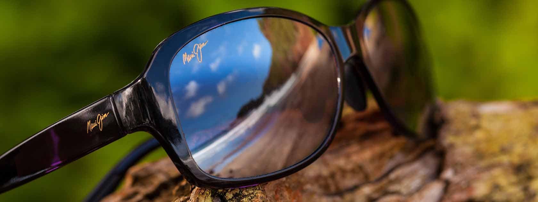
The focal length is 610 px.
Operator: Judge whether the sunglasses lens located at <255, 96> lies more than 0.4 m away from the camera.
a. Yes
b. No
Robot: b
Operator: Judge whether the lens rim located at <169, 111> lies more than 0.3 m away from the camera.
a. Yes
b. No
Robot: b
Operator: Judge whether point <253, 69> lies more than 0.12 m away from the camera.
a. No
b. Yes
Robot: b
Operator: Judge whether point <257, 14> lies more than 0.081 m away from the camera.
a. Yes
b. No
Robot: a
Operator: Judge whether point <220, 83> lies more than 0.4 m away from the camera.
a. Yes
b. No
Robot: b
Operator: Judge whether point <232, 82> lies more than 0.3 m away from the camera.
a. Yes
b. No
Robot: b
